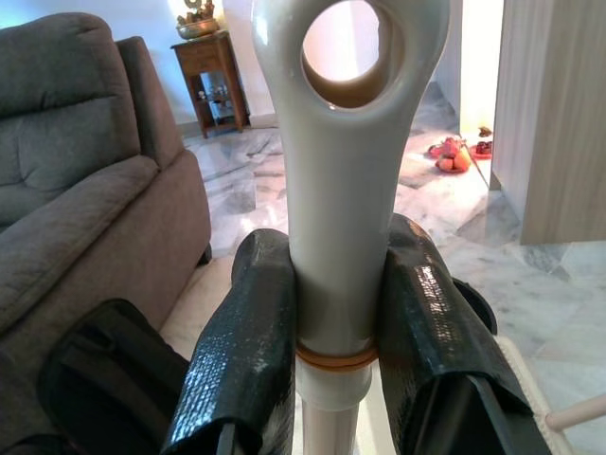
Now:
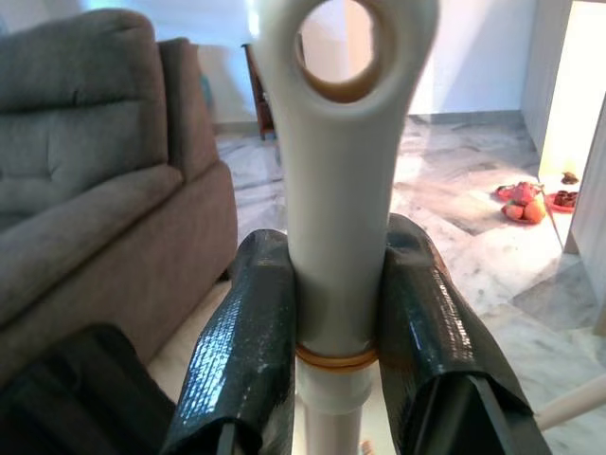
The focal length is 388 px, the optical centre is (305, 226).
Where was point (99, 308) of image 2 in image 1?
[108, 288]
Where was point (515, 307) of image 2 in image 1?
[459, 237]
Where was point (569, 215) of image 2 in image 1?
[489, 160]
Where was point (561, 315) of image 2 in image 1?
[495, 236]
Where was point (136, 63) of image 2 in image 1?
[102, 61]
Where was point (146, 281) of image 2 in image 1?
[143, 260]
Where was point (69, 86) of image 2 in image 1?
[37, 90]
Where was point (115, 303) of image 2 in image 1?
[121, 282]
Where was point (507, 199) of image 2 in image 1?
[438, 155]
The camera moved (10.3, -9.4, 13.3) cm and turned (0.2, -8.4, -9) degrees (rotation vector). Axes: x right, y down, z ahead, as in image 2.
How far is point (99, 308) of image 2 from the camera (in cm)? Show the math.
In image 1: (108, 288)
Lens distortion: small
Corrected for the turn = (108, 288) rotated by (-0.2, 8.4, 9) degrees = (168, 260)
Shift in x = 168 - 99 = 69 px
Pixels from centre = 168 - 305 = -137 px
Depth = (focal length * move right - pixels from centre * move ahead) / shift = (388 * 10.3 - (-137) * 13.3) / 69 = (3996.4 - (-1822.1)) / 69 = 5818.5 / 69 = 84.3 cm
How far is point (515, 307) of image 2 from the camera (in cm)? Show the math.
In image 1: (459, 237)
Lens distortion: small
Corrected for the turn = (459, 237) rotated by (-0.2, 8.4, 9) degrees = (525, 270)
Shift in y = 270 - 307 = -37 px
Pixels from centre = 270 - 226 = 44 px
Depth = (focal length * move down - pixels from centre * move ahead) / shift = (388 * (-9.4) - 44 * 13.3) / (-37) = (-3647.2 - 585.2) / (-37) = -4232.4 / (-37) = 114.4 cm
